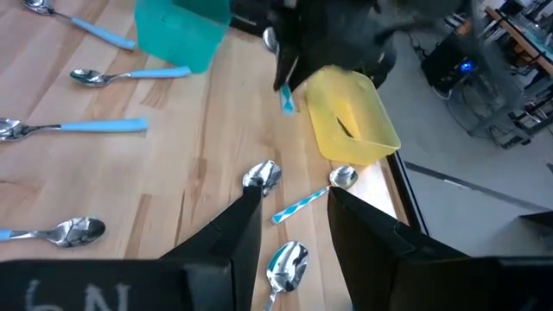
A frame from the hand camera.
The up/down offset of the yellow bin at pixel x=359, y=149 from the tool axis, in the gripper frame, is 10 cm down.
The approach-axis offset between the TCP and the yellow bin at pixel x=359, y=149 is 32 cm.
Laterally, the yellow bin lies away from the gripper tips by 12 cm right.
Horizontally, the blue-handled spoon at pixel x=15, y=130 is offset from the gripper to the left.
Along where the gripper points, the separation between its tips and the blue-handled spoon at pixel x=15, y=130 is 18 cm.
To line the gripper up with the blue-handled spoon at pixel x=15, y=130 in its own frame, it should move 27 cm left and 2 cm down.
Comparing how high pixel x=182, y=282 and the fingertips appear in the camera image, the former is lower.
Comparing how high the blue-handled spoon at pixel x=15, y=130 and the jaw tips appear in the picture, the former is higher.
